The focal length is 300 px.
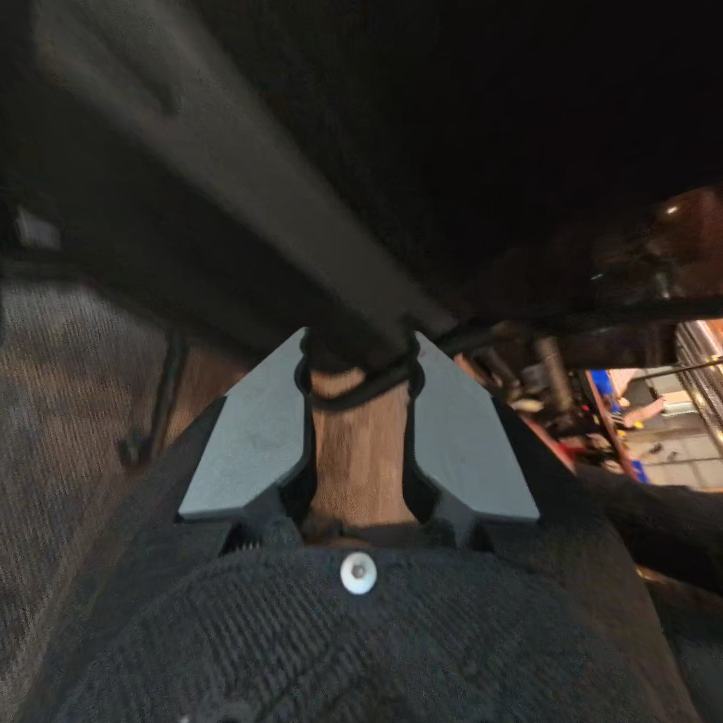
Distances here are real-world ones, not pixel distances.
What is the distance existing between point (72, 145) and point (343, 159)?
0.211 m

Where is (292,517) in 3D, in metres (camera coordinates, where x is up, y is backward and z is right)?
(-0.038, -0.073, -0.017)

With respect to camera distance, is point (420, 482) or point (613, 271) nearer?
point (420, 482)

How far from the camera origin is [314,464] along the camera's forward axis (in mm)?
81

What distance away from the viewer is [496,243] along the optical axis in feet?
0.958

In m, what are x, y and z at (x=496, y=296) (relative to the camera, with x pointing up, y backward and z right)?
(0.073, -0.341, 0.151)

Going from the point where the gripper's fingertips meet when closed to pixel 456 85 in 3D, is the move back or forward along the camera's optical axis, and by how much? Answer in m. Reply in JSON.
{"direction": "forward", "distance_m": 0.049}

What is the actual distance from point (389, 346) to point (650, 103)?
290 mm

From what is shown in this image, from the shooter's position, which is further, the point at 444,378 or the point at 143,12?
the point at 143,12

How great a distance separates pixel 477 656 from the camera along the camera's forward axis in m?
0.041

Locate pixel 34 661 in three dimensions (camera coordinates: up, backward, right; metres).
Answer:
(-0.436, -0.442, -0.476)

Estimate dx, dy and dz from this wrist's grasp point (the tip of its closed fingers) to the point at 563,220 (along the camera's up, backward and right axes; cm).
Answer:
(11.0, -11.6, 17.9)

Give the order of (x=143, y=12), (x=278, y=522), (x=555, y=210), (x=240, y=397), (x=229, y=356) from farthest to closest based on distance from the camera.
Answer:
(x=229, y=356)
(x=555, y=210)
(x=143, y=12)
(x=240, y=397)
(x=278, y=522)

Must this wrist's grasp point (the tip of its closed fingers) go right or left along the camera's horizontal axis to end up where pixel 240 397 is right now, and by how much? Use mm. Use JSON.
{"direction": "left", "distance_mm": 37}

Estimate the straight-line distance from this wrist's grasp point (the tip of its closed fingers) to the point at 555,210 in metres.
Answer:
0.230

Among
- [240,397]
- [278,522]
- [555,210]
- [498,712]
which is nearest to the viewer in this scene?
[498,712]

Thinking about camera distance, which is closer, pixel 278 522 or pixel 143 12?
pixel 278 522

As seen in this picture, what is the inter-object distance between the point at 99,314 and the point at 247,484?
2.534ft

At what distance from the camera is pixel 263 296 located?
1.135 feet

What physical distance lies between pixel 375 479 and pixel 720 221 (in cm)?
106.7

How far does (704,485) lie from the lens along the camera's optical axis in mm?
3721

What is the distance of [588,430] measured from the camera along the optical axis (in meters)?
2.772

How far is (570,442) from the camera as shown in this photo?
3.029 m

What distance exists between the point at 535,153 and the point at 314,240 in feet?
0.641

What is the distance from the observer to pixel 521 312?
36.2cm

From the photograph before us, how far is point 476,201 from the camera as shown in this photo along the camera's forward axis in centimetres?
26.2

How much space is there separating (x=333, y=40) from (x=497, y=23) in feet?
0.325
